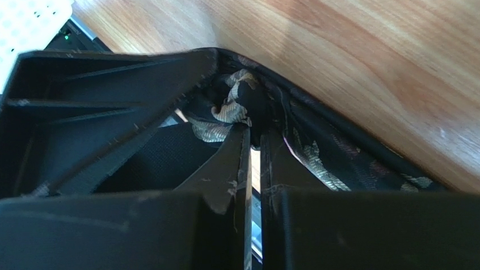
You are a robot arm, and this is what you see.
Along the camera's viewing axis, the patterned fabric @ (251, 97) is 13.5 cm out.
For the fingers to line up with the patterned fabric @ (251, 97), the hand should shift 0.3 cm to the left.
